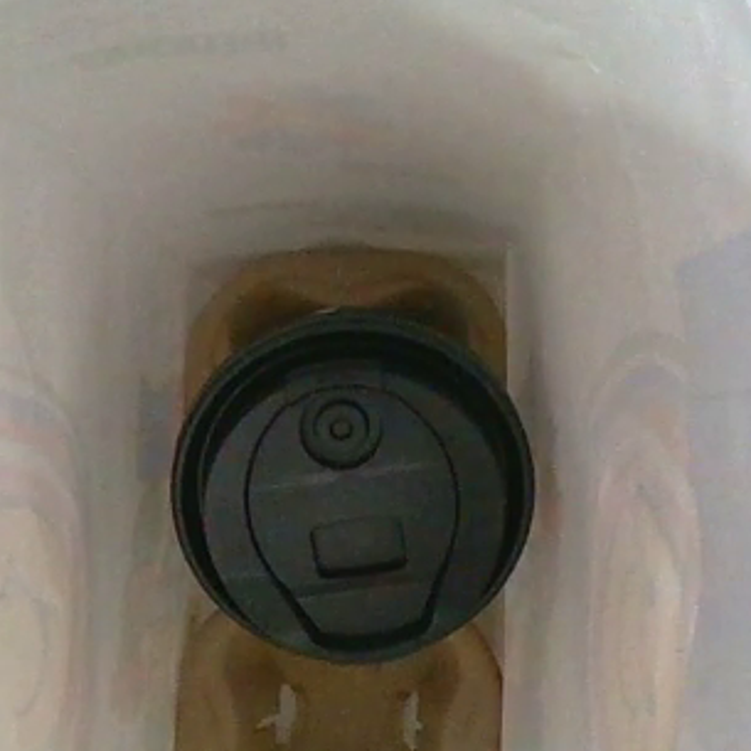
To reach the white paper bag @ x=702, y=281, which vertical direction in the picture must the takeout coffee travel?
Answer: up
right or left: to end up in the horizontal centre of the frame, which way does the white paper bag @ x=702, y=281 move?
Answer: left
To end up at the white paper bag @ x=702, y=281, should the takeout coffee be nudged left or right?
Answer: right
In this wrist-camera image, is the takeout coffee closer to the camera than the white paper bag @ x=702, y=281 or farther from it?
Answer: farther
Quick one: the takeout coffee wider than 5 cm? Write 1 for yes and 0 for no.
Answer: 1
